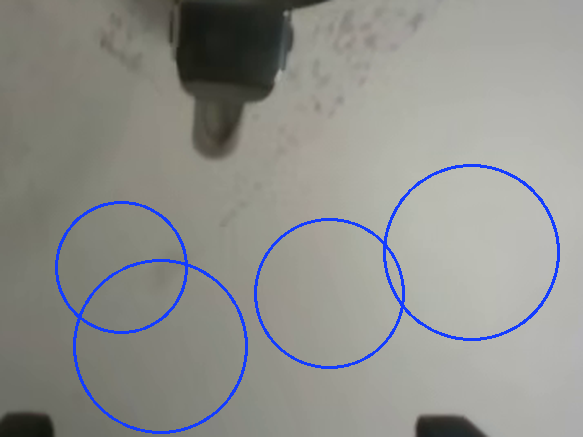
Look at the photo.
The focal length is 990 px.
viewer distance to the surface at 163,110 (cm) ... 25.3
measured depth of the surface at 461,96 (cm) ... 25.9
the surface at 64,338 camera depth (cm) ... 27.6
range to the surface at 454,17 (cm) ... 25.1
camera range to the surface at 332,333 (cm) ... 28.2
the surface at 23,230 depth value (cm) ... 26.2
